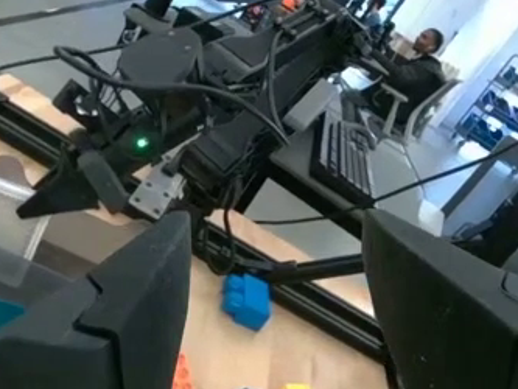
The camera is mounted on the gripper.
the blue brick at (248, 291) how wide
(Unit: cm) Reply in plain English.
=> A grasp on the blue brick at (248, 291) requires a jaw opening of about 6.2 centimetres.
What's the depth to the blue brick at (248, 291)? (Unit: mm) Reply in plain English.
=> The range from the camera to the blue brick at (248, 291) is 651 millimetres.
